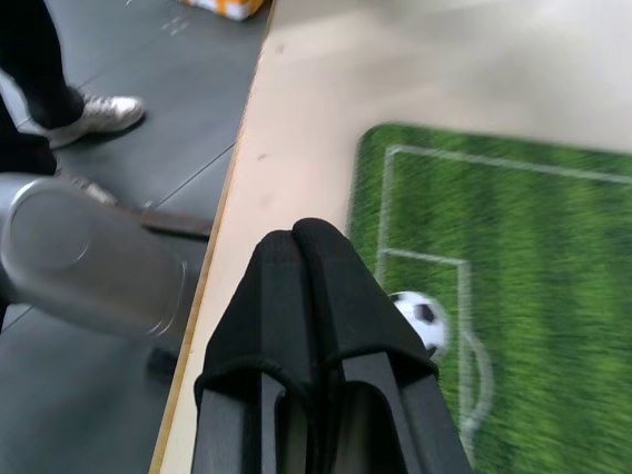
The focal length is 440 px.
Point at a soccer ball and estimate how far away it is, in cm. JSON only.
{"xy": [425, 315], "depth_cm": 13.9}
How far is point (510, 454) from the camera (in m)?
0.124
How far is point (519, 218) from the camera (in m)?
0.162
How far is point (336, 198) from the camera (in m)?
0.173
